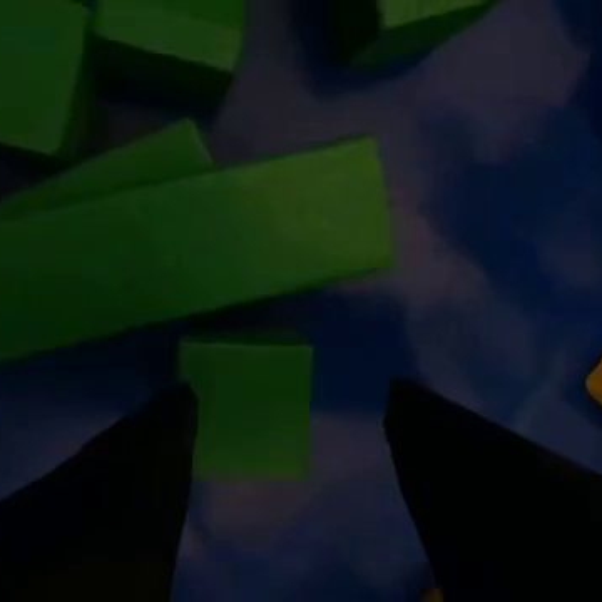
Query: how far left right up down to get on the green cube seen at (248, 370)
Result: Left by 1.0 cm, up by 0.4 cm.
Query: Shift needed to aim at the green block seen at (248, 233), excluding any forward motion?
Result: Left by 1.0 cm, up by 3.2 cm.
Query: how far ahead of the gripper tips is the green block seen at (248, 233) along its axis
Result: Around 0.9 cm.
